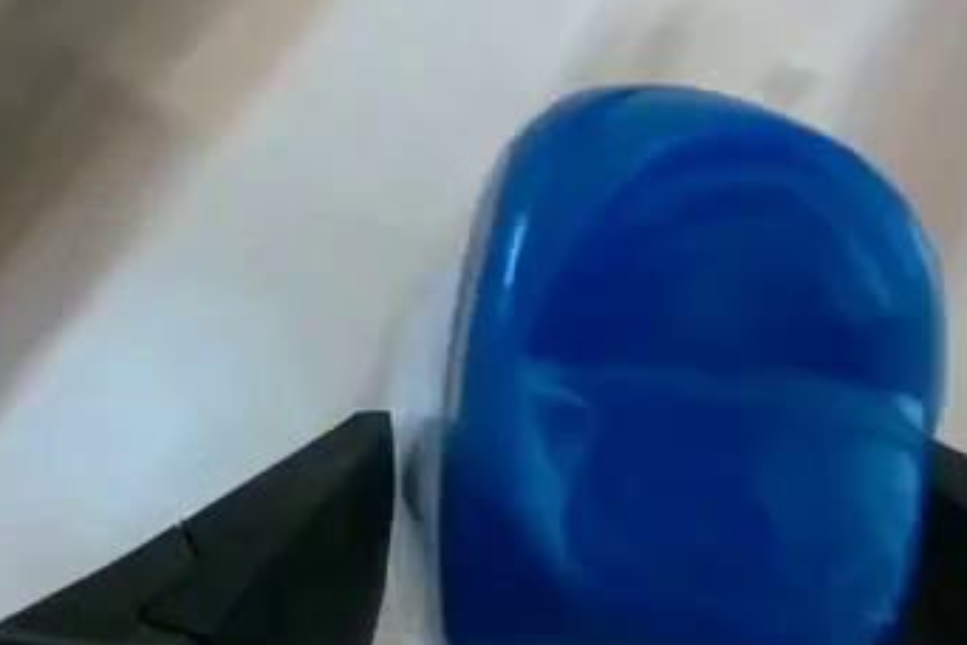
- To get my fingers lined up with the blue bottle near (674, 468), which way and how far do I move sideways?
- right 0.002 m
